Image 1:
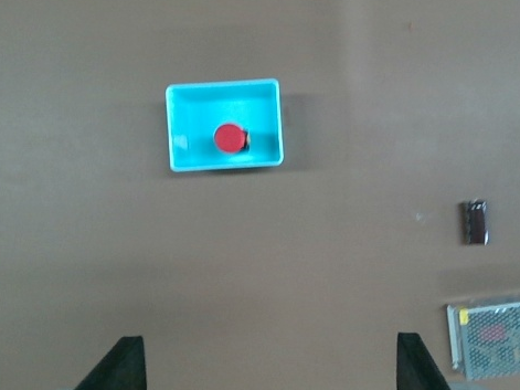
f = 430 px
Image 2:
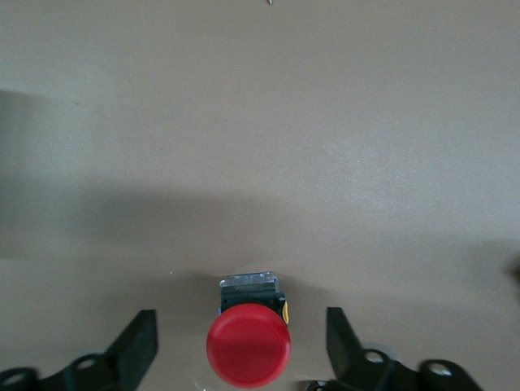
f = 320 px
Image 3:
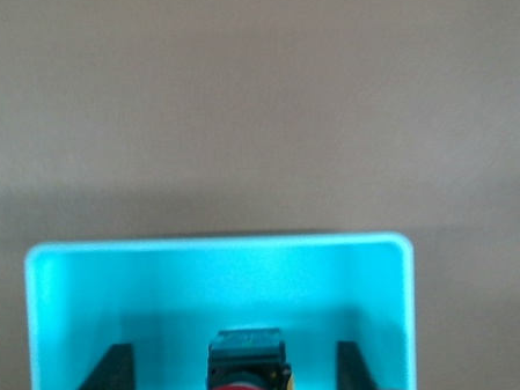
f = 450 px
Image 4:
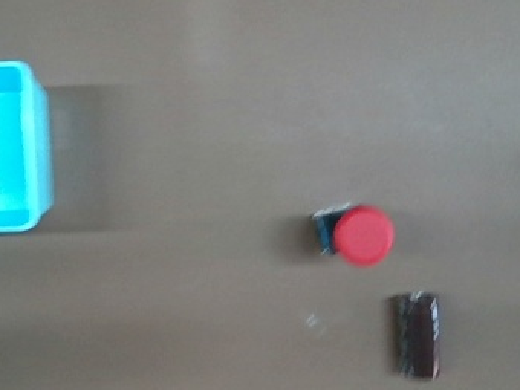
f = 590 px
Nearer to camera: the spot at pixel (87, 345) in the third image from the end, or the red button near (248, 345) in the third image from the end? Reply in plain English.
Of the two, the spot at pixel (87, 345) in the third image from the end and the red button near (248, 345) in the third image from the end, the one nearest the camera is the red button near (248, 345) in the third image from the end.
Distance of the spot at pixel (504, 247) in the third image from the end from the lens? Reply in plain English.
The spot at pixel (504, 247) in the third image from the end sits 22.0 cm from the camera.
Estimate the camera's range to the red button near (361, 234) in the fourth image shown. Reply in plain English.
The camera sees the red button near (361, 234) in the fourth image shown at a depth of 38.6 cm.
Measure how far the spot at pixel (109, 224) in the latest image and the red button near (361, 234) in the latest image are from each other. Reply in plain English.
The estimated distance from the red button near (361, 234) in the latest image to the spot at pixel (109, 224) in the latest image is 18.8 cm.
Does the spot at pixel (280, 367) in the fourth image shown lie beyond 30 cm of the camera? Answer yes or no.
Yes.
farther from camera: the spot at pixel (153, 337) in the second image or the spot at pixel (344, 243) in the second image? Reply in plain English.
In terms of distance to the camera, between the spot at pixel (153, 337) in the second image and the spot at pixel (344, 243) in the second image the larger belongs to the spot at pixel (344, 243) in the second image.
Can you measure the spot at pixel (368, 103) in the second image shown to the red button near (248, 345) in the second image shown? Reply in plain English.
The vector from the spot at pixel (368, 103) in the second image shown to the red button near (248, 345) in the second image shown has a length of 16.9 cm.
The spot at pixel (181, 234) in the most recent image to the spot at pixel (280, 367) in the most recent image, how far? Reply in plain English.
Measured in 3D, the distance from the spot at pixel (181, 234) in the most recent image to the spot at pixel (280, 367) in the most recent image is 13.0 cm.
